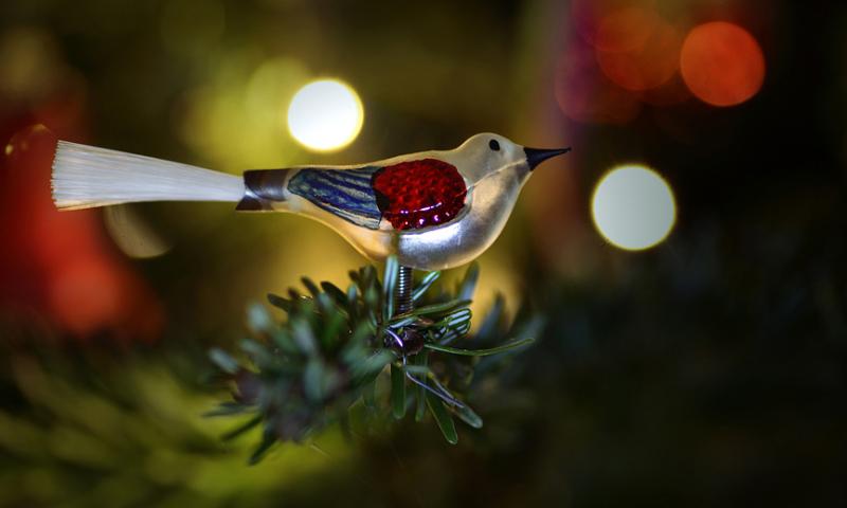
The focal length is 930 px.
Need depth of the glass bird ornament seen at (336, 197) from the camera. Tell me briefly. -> The camera sees the glass bird ornament seen at (336, 197) at a depth of 255 millimetres.
